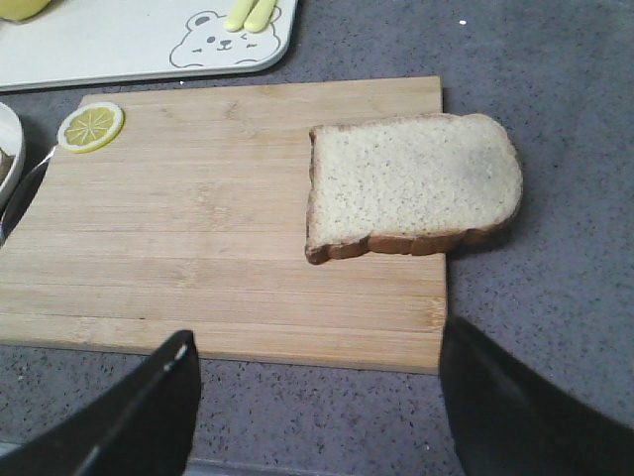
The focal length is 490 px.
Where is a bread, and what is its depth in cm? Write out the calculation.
Pixel: (421, 183)
Edge pixels: (310, 194), (521, 176)
Apparent span = sqrt((521 - 310)**2 + (194 - 176)**2) = 212 px
Physical span ~ 13.5 cm
Distance = focal length * physical span / apparent span = 490 * 13.5 / 212 = 31.2 cm
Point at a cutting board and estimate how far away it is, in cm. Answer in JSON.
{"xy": [165, 230], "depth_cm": 35.5}
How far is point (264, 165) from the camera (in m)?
0.376
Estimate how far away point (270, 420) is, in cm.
28.3
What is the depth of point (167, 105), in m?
0.433
